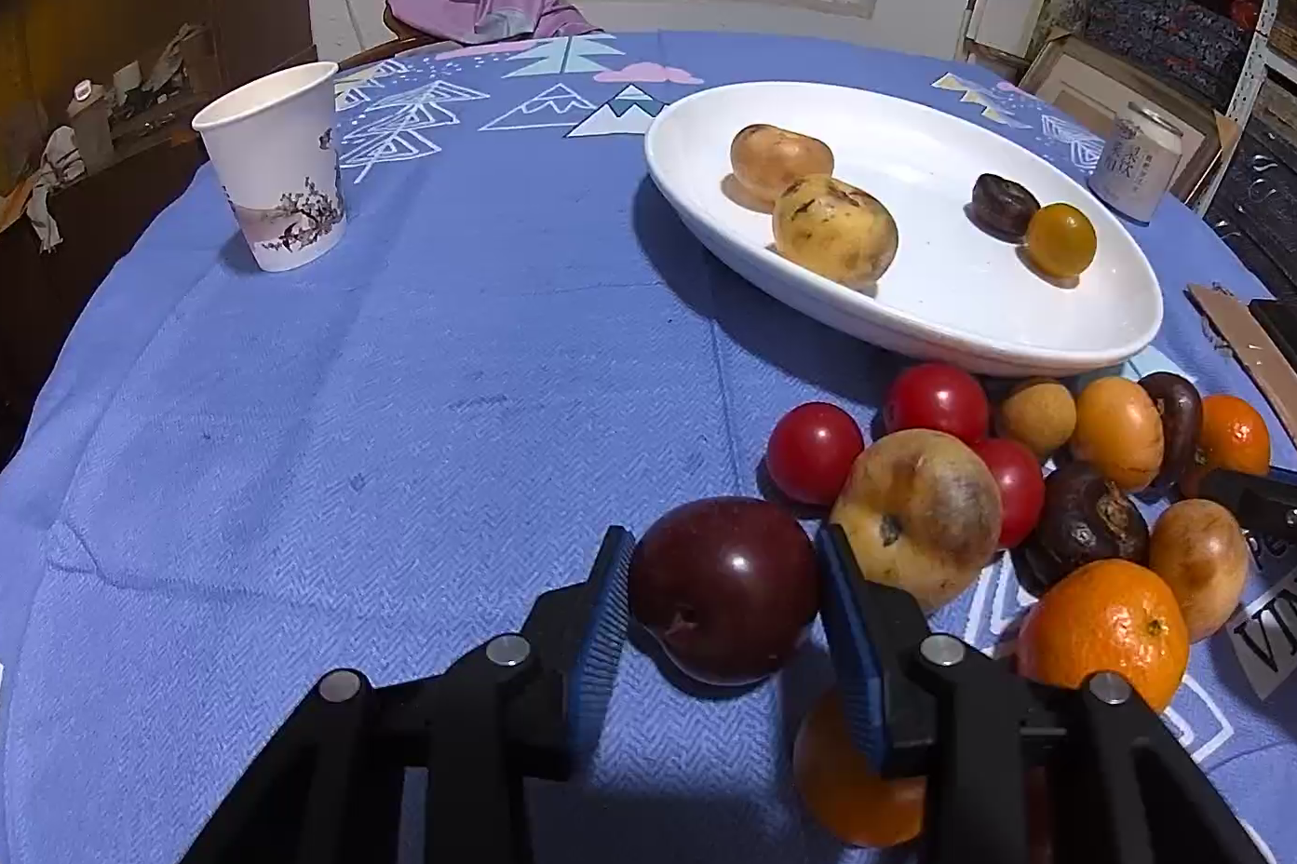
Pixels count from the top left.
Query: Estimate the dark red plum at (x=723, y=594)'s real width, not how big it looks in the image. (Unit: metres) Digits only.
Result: 0.037
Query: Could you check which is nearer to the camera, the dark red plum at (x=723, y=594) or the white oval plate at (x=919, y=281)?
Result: dark red plum
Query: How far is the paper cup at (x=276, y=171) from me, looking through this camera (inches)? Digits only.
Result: 6.7
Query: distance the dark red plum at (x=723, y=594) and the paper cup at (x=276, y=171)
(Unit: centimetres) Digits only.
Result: 23.9
